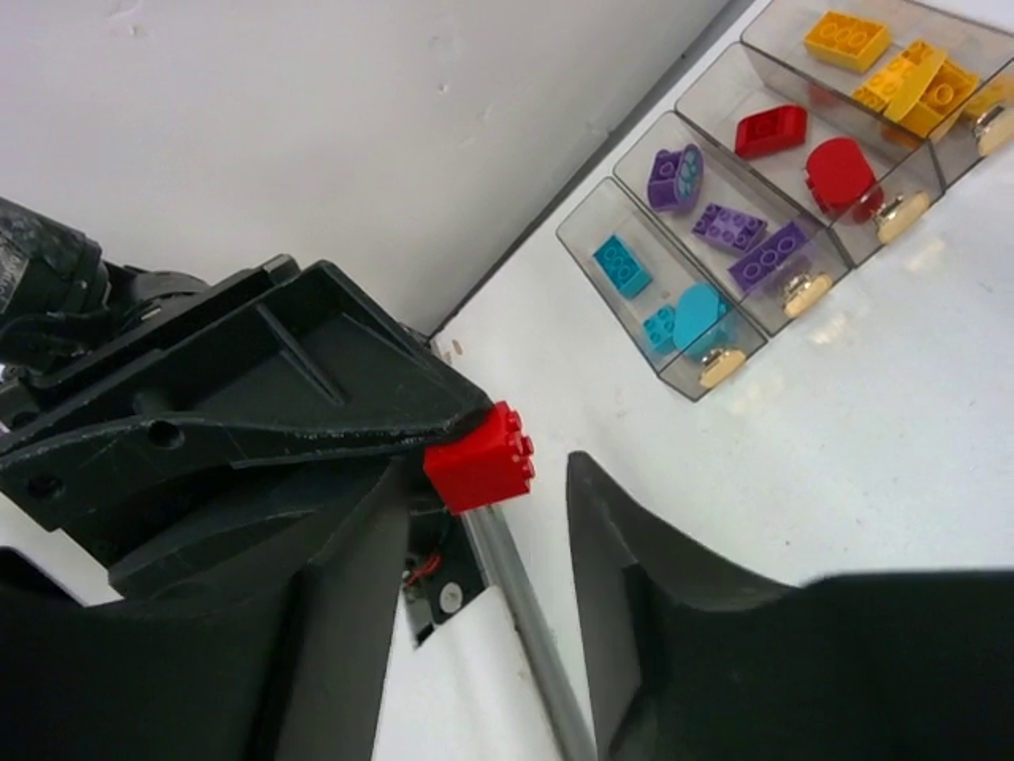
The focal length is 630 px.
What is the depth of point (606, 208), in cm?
65.9
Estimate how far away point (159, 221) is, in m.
0.663
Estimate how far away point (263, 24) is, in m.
0.577
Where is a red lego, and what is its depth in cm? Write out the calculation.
Pixel: (484, 468)
Edges: (466, 436), (507, 498)
Apparent size = sqrt((507 - 466)^2 + (498 - 436)^2) = 74 px
Actual size ≈ 1.8 cm
Distance = focal length * actual size / apparent size = 630 * 1.8 / 74 = 15.3 cm
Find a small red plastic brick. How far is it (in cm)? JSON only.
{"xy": [840, 175], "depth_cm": 47.3}
